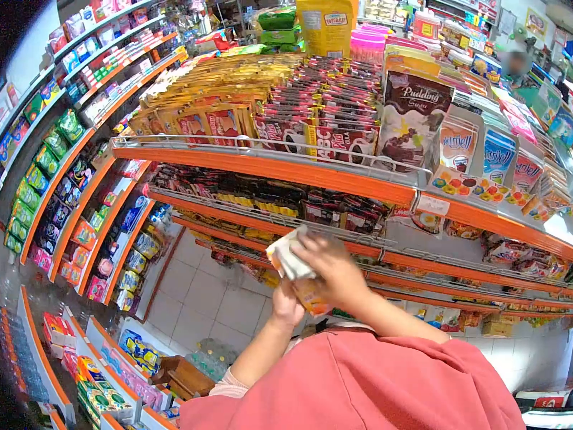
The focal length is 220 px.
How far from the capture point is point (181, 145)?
44.2 centimetres

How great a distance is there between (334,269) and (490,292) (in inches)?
31.20

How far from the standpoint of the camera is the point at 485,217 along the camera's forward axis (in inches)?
10.75

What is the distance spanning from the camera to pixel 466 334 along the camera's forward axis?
0.94 m

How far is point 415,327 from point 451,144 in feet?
1.08

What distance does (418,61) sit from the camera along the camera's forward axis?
0.831 feet

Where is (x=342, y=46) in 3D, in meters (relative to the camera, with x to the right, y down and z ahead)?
(0.143, -0.481, 0.476)

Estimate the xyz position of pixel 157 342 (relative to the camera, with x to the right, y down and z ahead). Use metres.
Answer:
(-1.017, 0.941, 1.256)

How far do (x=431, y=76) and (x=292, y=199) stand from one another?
413 mm

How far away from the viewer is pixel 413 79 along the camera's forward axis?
203 millimetres

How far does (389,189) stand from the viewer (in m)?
0.33

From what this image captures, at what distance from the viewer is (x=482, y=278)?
48.5 centimetres

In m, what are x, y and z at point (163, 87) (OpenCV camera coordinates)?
(-0.392, -0.394, 0.521)

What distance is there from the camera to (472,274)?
499 mm

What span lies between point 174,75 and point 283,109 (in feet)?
1.77

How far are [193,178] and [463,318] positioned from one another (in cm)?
161.9

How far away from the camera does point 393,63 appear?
0.27m

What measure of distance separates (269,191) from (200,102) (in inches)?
10.90
